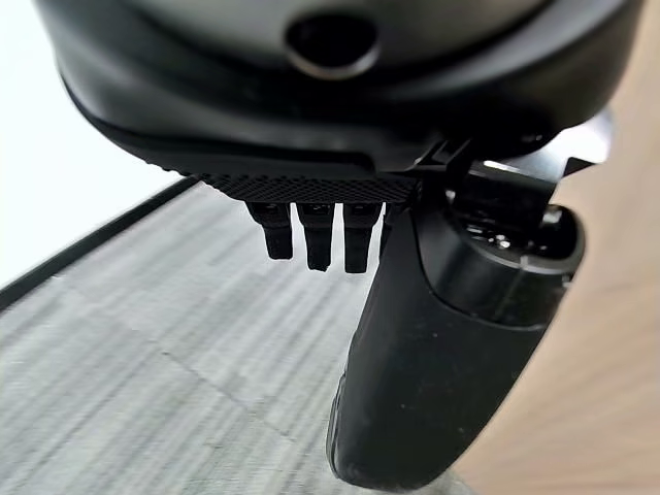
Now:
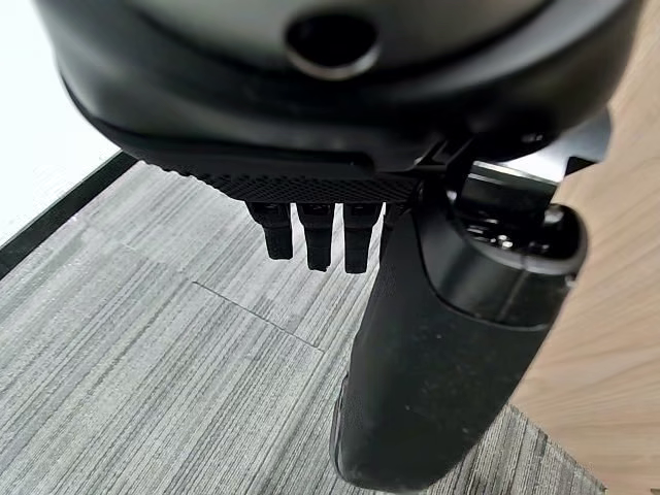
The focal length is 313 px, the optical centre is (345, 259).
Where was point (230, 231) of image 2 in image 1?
[213, 300]
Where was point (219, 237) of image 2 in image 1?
[200, 306]
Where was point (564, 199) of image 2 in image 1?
hidden
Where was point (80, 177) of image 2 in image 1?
[74, 239]
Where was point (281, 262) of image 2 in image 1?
[259, 335]
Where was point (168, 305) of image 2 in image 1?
[134, 378]
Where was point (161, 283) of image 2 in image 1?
[131, 352]
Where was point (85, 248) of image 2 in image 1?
[62, 309]
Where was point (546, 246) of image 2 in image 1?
on the gripper
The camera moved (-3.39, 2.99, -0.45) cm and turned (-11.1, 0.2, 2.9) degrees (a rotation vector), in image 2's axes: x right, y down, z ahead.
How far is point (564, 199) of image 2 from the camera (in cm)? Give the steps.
In image 1: hidden, so can't triangulate
Depth: about 24.0 cm
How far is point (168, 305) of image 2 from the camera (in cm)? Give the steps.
In image 1: (134, 378)
Lens distortion: small
Corrected for the turn = (134, 378) rotated by (11.1, -0.2, -2.9) degrees = (148, 323)
Shift in x = 148 - 168 = -20 px
Pixels from centre = 148 - 345 = -197 px
Depth = (focal length * move right - pixels from centre * move ahead) / shift = (313 * (-3.39) - (-197) * (-0.45)) / (-20) = (-1061.07 - 88.65) / (-20) = -1149.72 / (-20) = 57.5 cm
